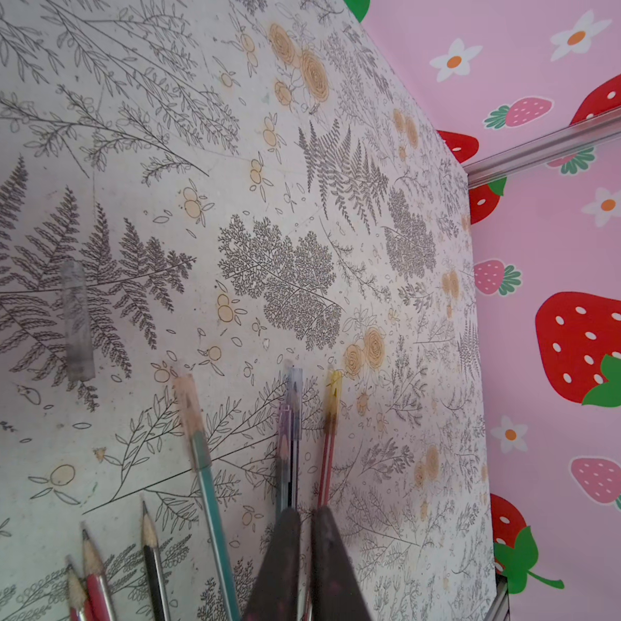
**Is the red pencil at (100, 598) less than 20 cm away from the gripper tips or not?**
yes

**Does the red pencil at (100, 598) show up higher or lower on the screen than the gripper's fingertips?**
lower

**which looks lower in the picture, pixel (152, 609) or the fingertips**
pixel (152, 609)

